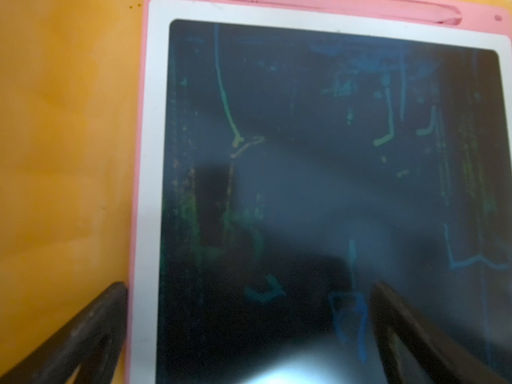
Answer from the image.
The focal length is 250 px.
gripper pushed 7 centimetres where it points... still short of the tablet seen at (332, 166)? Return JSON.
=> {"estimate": false}
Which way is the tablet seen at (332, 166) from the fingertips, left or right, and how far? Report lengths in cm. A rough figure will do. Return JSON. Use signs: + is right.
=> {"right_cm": 3}
